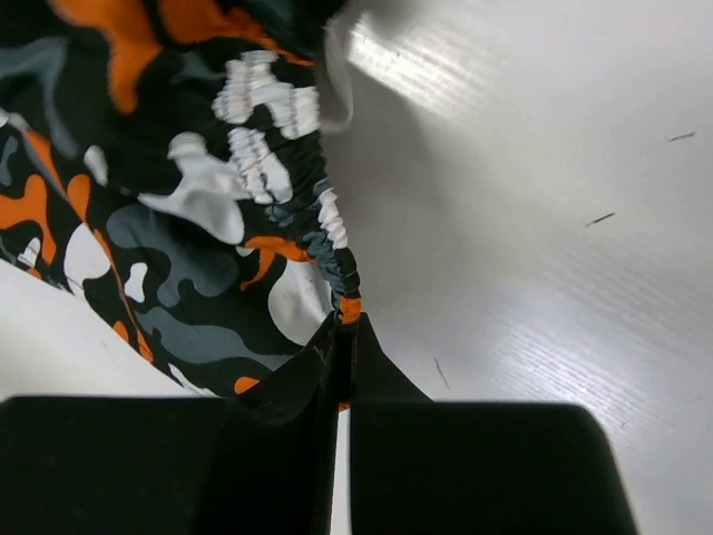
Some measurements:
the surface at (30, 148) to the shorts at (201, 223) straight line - 9.5 cm
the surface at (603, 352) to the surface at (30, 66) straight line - 24.5 cm
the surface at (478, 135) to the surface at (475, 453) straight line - 15.3 cm
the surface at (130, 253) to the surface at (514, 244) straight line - 15.4 cm
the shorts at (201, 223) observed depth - 15.8 cm
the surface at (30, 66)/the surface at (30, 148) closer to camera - the surface at (30, 66)
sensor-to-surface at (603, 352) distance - 18.0 cm
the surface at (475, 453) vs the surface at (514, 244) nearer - the surface at (475, 453)
